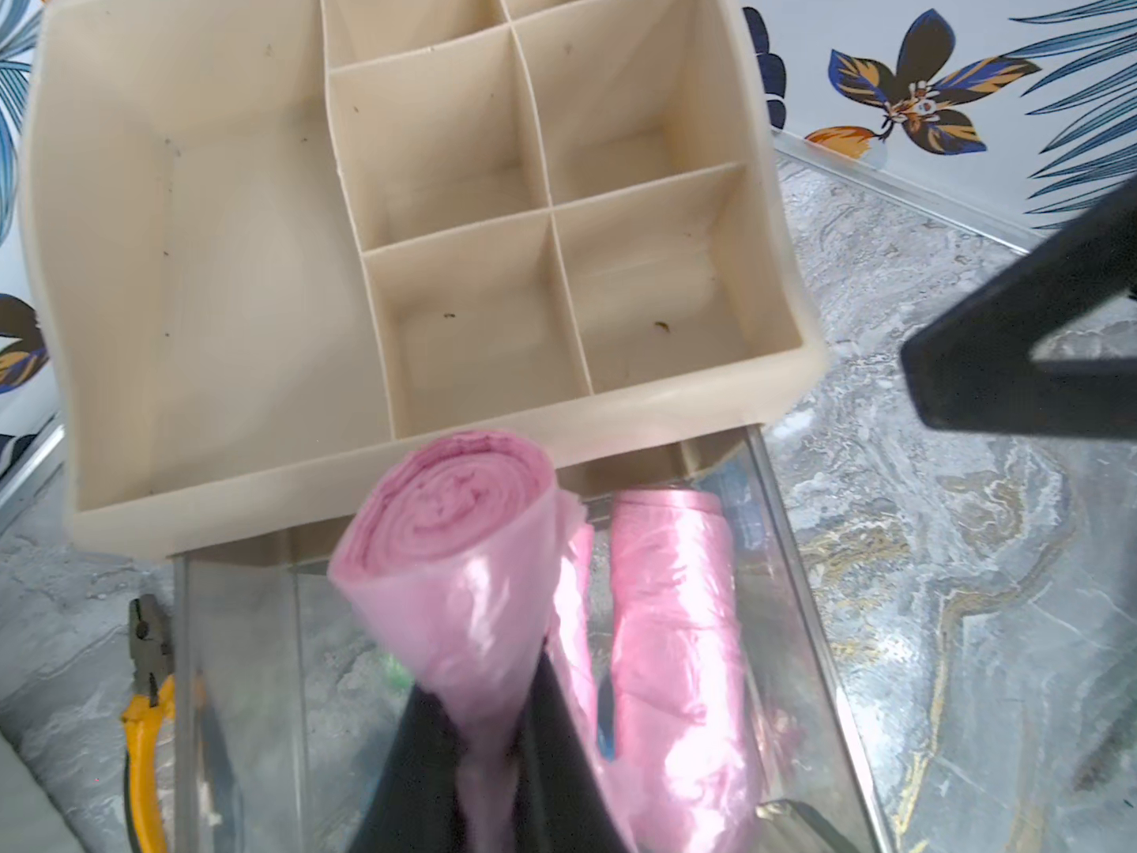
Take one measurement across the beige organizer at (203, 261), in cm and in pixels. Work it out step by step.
Physical size ≈ 20.2 cm
Opposite edges: (32, 287), (764, 125)
Apparent size = √((764 - 32)² + (287 - 125)²) = 750 px
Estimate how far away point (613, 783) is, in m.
0.16
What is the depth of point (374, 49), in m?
0.20
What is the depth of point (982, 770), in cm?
29.7
